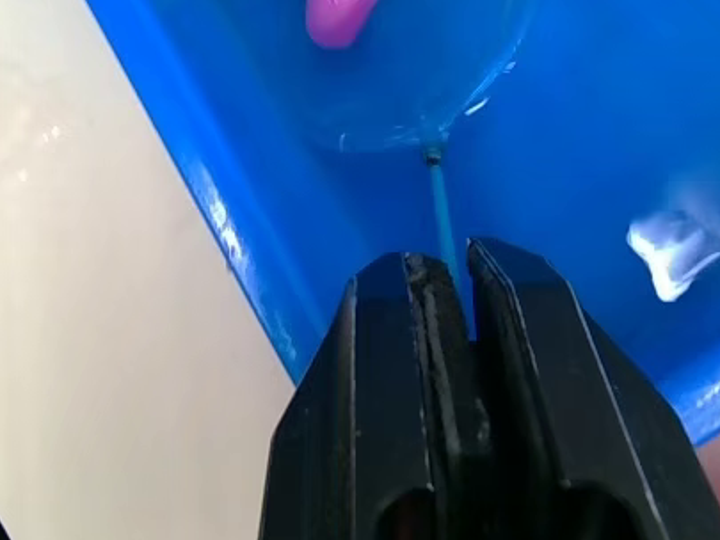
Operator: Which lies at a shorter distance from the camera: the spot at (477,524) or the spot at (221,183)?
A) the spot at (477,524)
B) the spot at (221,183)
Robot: A
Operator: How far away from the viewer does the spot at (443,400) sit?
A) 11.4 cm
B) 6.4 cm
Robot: B
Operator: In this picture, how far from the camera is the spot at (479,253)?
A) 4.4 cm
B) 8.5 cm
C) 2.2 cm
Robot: B
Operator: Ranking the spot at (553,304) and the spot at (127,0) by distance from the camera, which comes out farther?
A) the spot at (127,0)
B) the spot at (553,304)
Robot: A
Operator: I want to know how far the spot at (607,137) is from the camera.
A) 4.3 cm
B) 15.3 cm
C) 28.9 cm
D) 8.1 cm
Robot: B
